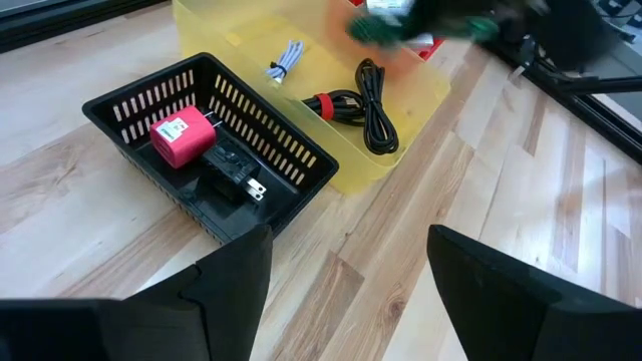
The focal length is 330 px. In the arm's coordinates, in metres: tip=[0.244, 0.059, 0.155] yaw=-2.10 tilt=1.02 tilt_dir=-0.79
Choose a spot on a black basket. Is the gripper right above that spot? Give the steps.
Black basket: pixel (291, 171)
Spot straight below the gripper: (250, 332)
Error right in the image ≈ 0.016 m
Error up in the image ≈ 0.132 m
Image right, in the arm's axes = (cos(yaw), sin(yaw)) = (cos(-2.10), sin(-2.10)) = (-0.505, -0.863)
Image up, in the arm's axes = (-sin(yaw), cos(yaw)) = (0.863, -0.505)
Move = error right * image right + error up * image up = 0.016 * (-0.505, -0.863) + 0.132 * (0.863, -0.505) = (0.106, -0.080) m
Target = tip + move = (0.244, 0.059) + (0.106, -0.080) = (0.350, -0.021) m
Distance to move = sqrt(0.106^2 + (-0.080)^2) = 0.133 m
Lined up (within 0.02 m)? 0.133 >= 0.02, so no
